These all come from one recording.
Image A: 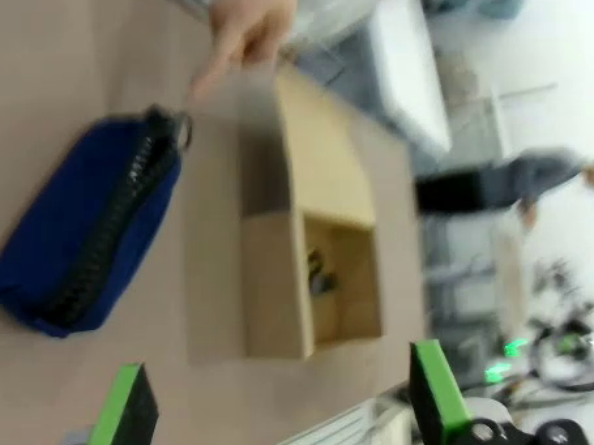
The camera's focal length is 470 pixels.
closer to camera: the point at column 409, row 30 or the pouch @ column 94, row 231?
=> The pouch @ column 94, row 231
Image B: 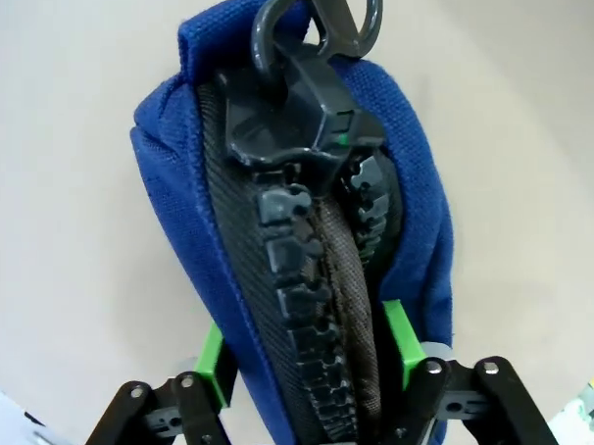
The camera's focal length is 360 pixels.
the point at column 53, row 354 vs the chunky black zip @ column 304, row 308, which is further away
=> The point at column 53, row 354
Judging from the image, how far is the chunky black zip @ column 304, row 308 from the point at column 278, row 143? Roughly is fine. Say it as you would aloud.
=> Three centimetres
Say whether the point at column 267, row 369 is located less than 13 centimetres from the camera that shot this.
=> Yes
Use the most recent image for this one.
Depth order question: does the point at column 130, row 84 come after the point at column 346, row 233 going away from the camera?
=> Yes
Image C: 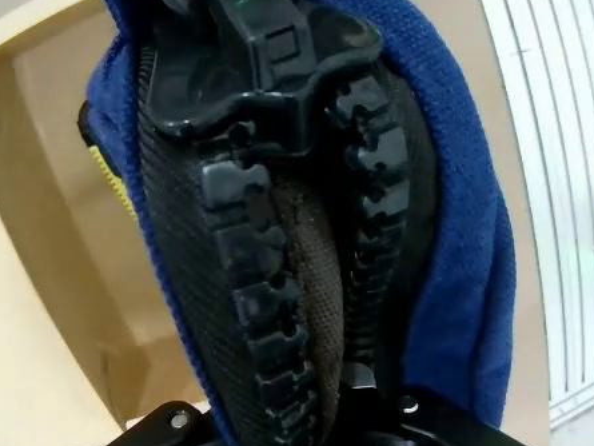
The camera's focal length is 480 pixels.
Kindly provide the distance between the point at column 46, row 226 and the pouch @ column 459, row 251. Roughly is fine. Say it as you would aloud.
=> Twenty-five centimetres
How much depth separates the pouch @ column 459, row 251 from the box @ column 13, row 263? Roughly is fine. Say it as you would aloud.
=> Thirteen centimetres
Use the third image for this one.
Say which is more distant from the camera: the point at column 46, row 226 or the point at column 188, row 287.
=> The point at column 46, row 226
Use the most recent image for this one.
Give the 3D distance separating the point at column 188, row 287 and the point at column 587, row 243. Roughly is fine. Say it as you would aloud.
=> Fifty-nine centimetres
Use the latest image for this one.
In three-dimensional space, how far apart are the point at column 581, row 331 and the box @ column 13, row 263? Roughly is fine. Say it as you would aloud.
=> Sixty-four centimetres
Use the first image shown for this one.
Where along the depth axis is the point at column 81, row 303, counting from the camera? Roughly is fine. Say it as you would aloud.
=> Thirty centimetres
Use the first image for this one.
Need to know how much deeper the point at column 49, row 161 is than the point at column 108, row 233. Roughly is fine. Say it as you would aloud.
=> Five centimetres
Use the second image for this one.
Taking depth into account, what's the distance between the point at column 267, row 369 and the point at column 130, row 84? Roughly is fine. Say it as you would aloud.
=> Thirteen centimetres
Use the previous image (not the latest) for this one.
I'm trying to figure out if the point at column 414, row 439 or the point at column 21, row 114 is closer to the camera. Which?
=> The point at column 414, row 439
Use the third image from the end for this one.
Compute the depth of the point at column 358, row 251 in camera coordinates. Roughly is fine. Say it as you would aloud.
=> Seventy-six centimetres
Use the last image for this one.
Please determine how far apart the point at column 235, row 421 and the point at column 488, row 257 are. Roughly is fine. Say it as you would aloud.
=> Six centimetres
